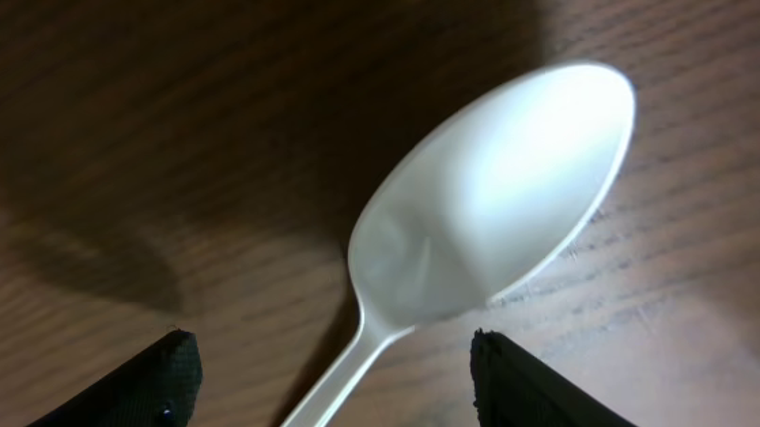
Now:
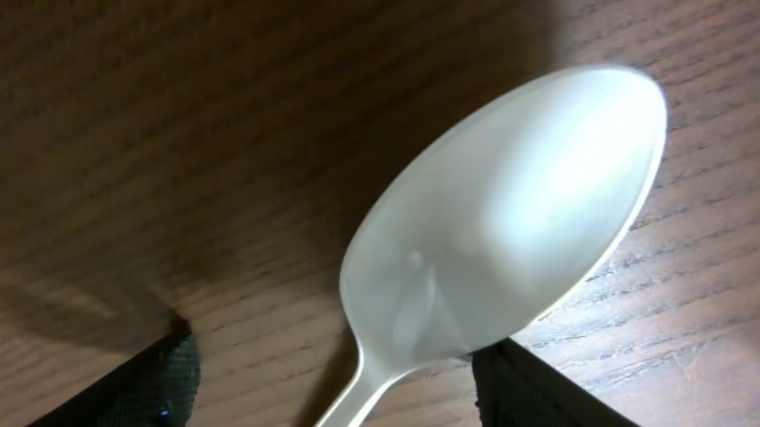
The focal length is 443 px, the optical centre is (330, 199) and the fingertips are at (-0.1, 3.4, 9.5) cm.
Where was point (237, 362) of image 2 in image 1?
[237, 317]
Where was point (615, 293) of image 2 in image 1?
[583, 248]
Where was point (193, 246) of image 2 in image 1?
[195, 201]
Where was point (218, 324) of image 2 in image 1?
[220, 277]
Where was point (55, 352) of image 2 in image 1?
[66, 305]
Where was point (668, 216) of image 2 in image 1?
[629, 174]
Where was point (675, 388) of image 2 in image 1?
[642, 343]
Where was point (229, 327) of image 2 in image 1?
[230, 280]
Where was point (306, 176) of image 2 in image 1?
[298, 134]
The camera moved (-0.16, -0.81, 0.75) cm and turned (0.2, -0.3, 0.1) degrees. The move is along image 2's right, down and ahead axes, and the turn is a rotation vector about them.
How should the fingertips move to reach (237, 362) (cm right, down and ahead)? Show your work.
Same point in image 1: (237, 317)
Lens distortion: small
Corrected for the turn = (237, 317) rotated by (-0.2, 0.3, -0.1) degrees = (240, 319)
Parallax in y = 319 − 362 = -43 px
Pixels from centre = 319 − 199 = 120 px
Depth = (focal length × move down − pixels from centre × move ahead) ÷ parallax = (443 × (-0.81) − 120 × 0.75) ÷ (-43) = (-358.83 − 90) ÷ (-43) = -448.83 ÷ (-43) = 10.4 cm
Right of the camera = (x − centre x) × depth ÷ focal length = (237 − 330) × 10.4 ÷ 443 = -2.2 cm
Down from the camera = (y − centre y) × depth ÷ focal length = (362 − 199) × 10.4 ÷ 443 = 3.8 cm
Offset = (right, down, depth) − fingertips = (-2.2, 3.8, 10.4) − (-0.1, 3.4, 9.5) = (-2.1, 0.4, 0.9) cm
Would closing now pinch that exact spot? maybe
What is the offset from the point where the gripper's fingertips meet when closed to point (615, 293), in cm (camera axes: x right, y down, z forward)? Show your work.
Same point in image 1: (583, 248)
Lens distortion: small
Corrected for the turn = (583, 248) rotated by (-0.2, 0.3, -0.1) degrees = (586, 249)
Parallax in y = 249 − 293 = -44 px
Pixels from centre = 249 − 199 = 50 px
Depth = (focal length × move down − pixels from centre × move ahead) ÷ parallax = (443 × (-0.81) − 50 × 0.75) ÷ (-44) = (-358.83 − 37.5) ÷ (-44) = -396.33 ÷ (-44) = 9.0 cm
Right of the camera = (x − centre x) × depth ÷ focal length = (615 − 330) × 9.0 ÷ 443 = 5.8 cm
Down from the camera = (y − centre y) × depth ÷ focal length = (293 − 199) × 9.0 ÷ 443 = 1.9 cm
Offset = (right, down, depth) − fingertips = (5.8, 1.9, 9.0) − (-0.1, 3.4, 9.5) = (5.9, -1.5, -0.5) cm
Would closing now pinch that exact spot? no
